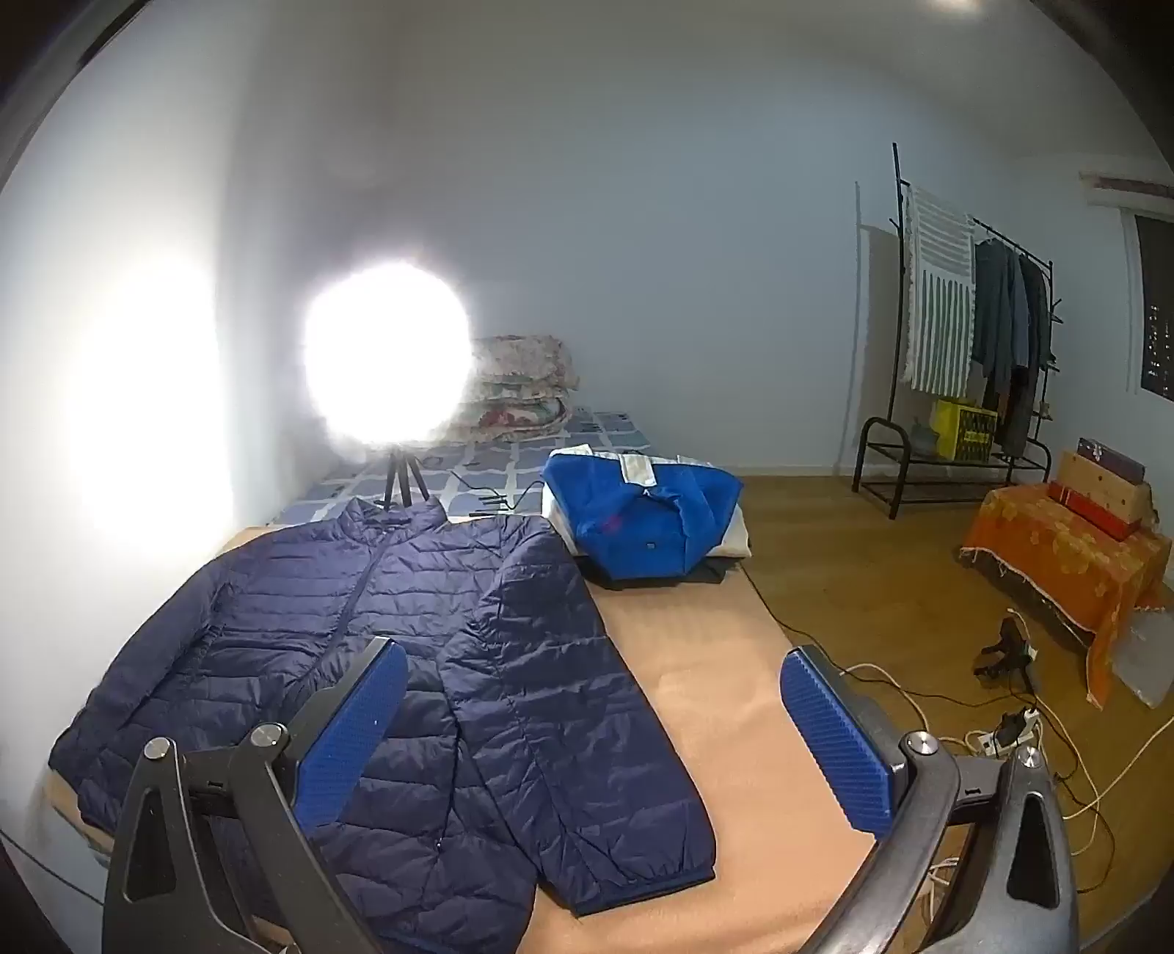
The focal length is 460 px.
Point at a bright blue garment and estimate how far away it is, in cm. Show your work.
Pixel: (637, 531)
Edge pixels: (565, 514), (725, 528)
Size in the image = √((725 - 565)² + (528 - 514)²) = 161 px
Real size ≈ 23.8 cm
Depth = focal length × real size / size in the image = 460 × 23.8 / 161 = 68.0 cm
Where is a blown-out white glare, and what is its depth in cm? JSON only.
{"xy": [389, 356], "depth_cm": 81.4}
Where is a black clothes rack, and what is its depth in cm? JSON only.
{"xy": [886, 422], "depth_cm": 171.4}
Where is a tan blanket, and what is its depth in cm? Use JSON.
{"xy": [706, 650], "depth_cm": 52.2}
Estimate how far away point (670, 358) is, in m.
1.84
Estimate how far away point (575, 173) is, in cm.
148.0
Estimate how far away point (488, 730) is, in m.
0.38
